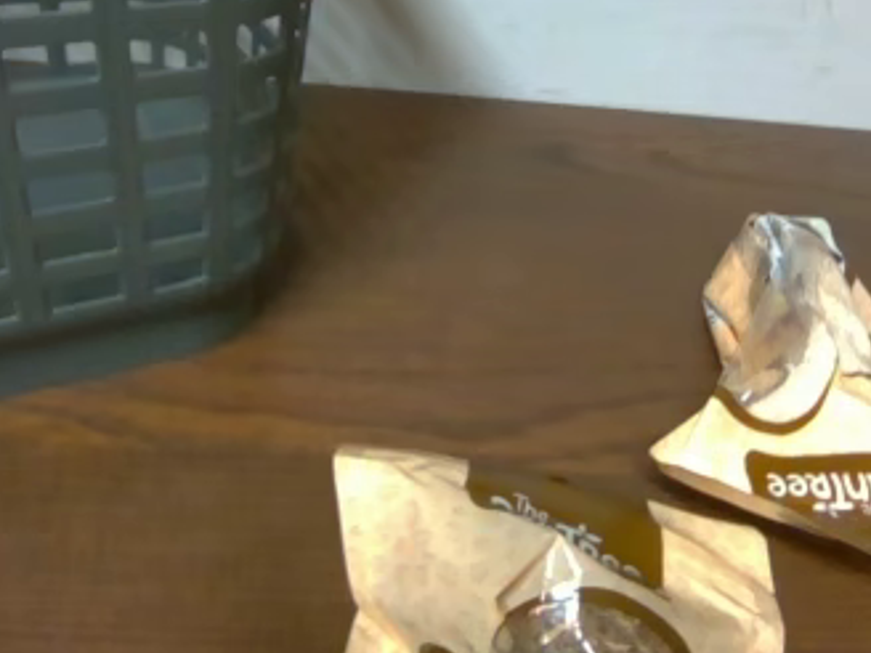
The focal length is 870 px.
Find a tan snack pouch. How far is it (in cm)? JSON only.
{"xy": [566, 603], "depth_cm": 24.1}
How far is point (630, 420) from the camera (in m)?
0.36
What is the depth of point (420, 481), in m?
0.27
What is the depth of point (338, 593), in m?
0.28
